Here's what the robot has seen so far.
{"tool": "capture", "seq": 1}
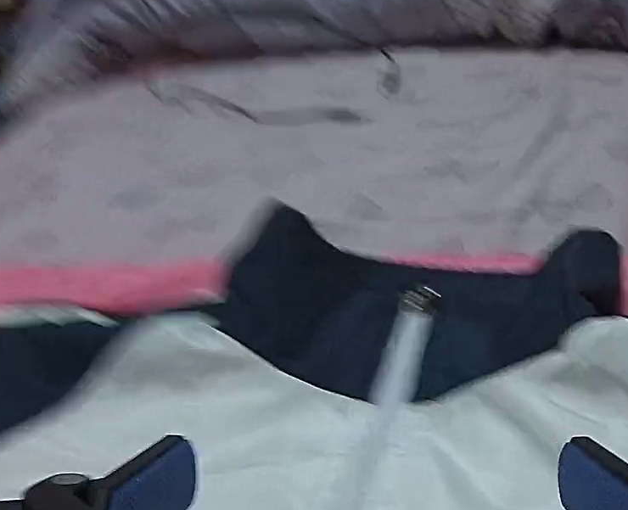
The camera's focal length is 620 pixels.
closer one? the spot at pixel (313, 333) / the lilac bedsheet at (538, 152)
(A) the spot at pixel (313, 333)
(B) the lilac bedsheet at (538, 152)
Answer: (A) the spot at pixel (313, 333)
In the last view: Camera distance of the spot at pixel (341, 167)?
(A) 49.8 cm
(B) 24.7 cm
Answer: (A) 49.8 cm
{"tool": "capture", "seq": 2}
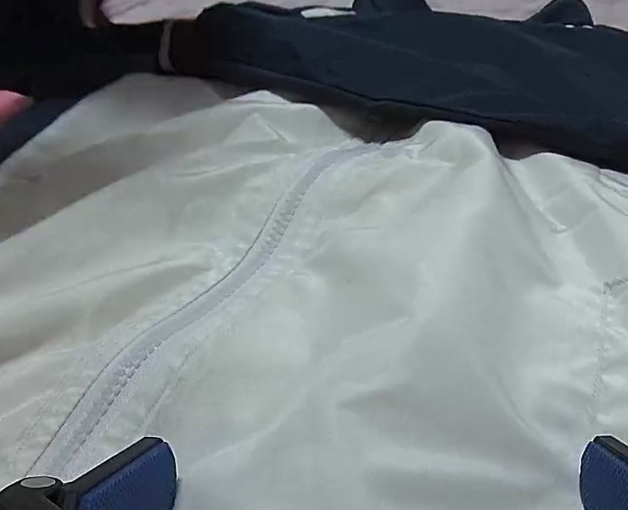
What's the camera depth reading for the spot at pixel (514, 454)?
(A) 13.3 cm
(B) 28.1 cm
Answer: (A) 13.3 cm
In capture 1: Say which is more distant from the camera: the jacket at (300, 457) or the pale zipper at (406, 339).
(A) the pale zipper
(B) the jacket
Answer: (A) the pale zipper
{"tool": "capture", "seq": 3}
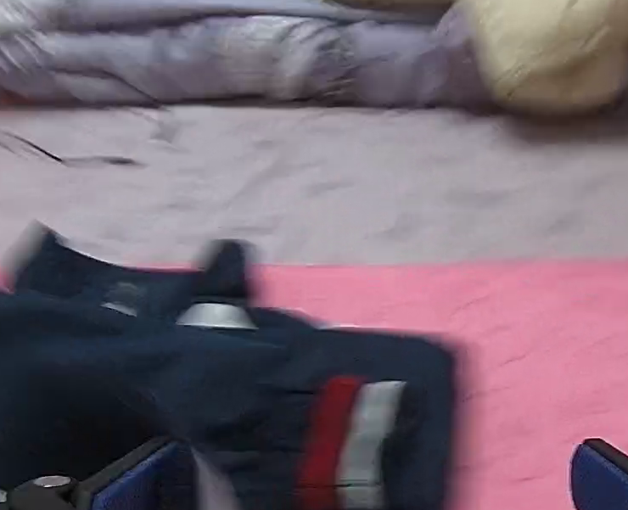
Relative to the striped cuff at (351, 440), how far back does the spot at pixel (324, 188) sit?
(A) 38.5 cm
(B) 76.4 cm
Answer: (A) 38.5 cm
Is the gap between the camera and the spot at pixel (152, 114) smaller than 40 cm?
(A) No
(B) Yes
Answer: (A) No
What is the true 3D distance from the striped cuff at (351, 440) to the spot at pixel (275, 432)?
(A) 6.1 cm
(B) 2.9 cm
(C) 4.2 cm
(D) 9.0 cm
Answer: (C) 4.2 cm
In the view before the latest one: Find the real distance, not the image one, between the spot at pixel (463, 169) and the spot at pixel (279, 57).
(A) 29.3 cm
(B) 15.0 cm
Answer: (B) 15.0 cm
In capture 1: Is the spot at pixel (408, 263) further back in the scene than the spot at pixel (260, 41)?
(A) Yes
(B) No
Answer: (B) No
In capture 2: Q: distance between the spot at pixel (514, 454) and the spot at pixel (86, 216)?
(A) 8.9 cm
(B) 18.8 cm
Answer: (B) 18.8 cm
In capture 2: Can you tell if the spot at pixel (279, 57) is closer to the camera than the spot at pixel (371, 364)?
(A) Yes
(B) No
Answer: (B) No
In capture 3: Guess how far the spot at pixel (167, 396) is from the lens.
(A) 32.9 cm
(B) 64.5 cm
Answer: (A) 32.9 cm
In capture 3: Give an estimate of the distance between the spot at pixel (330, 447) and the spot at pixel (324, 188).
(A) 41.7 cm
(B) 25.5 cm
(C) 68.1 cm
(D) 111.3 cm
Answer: (A) 41.7 cm
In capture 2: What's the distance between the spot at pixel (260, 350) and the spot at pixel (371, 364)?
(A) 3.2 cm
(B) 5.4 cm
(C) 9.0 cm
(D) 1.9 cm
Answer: (A) 3.2 cm
